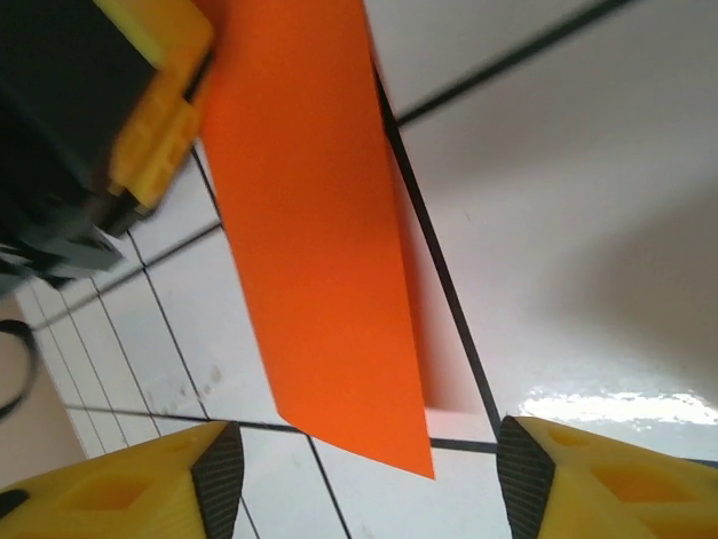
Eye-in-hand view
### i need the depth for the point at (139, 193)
About 15.6 cm.

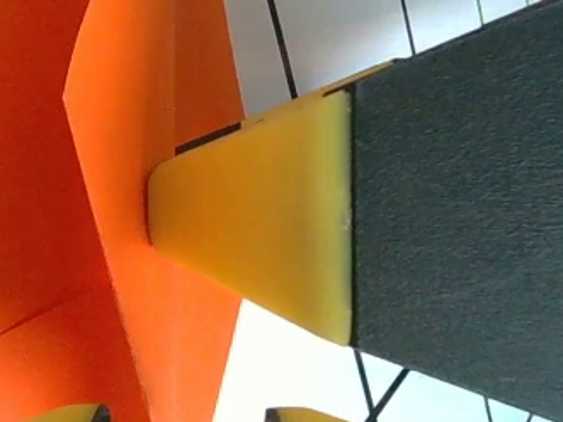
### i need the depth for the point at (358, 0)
About 25.0 cm.

